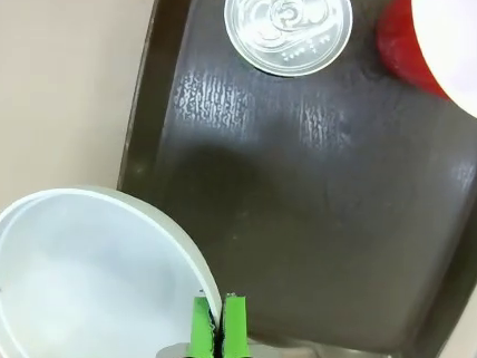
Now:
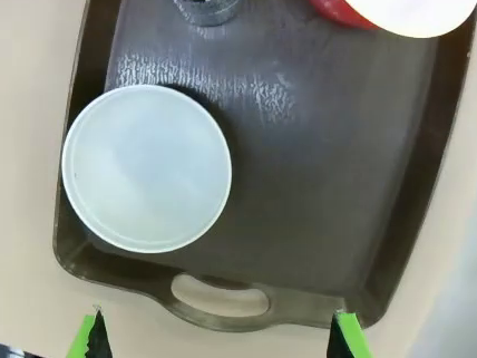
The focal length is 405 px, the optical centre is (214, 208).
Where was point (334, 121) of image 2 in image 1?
[398, 183]
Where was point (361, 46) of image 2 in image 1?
[429, 106]
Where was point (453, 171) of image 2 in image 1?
out of view
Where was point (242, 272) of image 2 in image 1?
[293, 330]
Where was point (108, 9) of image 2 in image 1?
[167, 56]
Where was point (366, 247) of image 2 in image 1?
[417, 306]
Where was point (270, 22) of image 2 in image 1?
[338, 78]
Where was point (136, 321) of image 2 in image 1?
out of view
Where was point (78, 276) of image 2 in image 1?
hidden
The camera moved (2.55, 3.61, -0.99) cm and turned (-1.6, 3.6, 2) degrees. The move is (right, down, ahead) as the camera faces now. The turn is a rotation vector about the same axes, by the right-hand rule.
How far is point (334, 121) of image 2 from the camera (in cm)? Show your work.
In image 1: (398, 183)
Lens distortion: too large to triangulate
Estimated depth: about 29.6 cm
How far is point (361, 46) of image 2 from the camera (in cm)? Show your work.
In image 1: (429, 106)
Lens distortion: too large to triangulate
Estimated depth: about 27.6 cm
